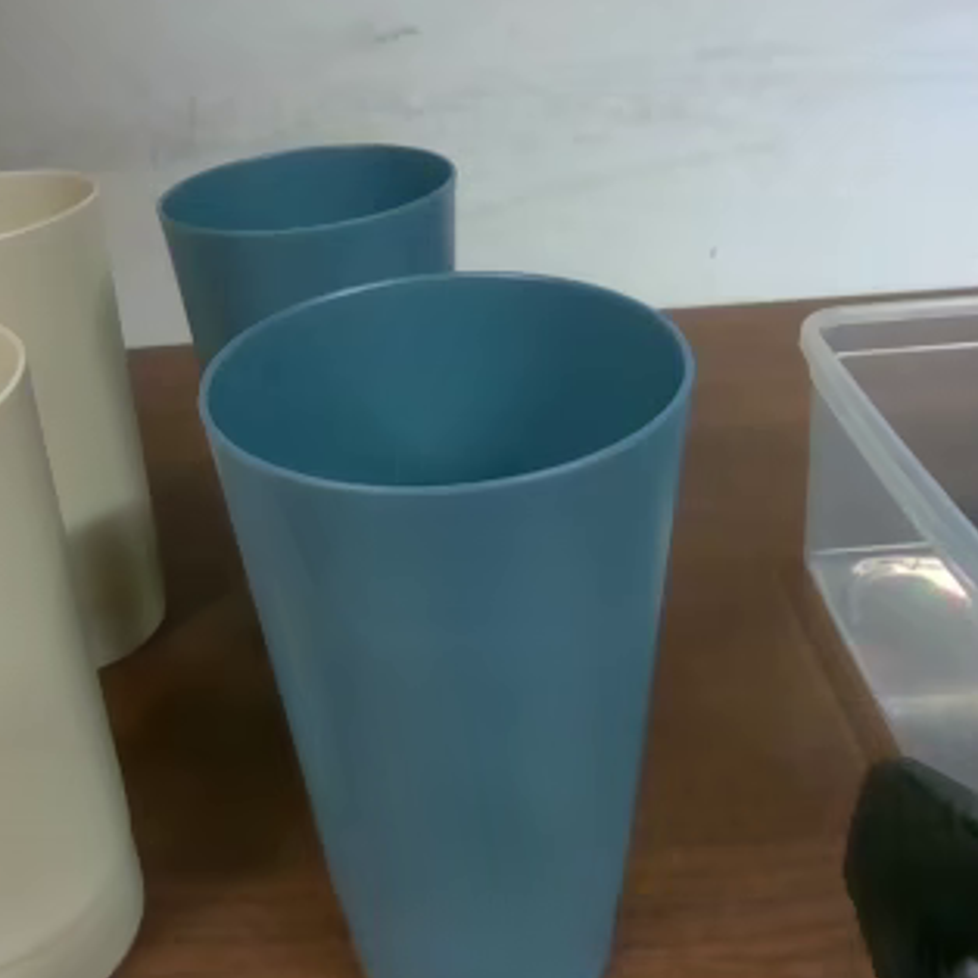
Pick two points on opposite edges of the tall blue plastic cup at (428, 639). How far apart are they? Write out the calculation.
Physical size ≈ 7.5 cm
Edges: (261, 617), (650, 670)
Apparent size = √((650 − 261)² + (670 − 617)²) = 393 px
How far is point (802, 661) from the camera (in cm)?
34.6
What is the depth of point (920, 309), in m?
0.338
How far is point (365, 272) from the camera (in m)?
0.288
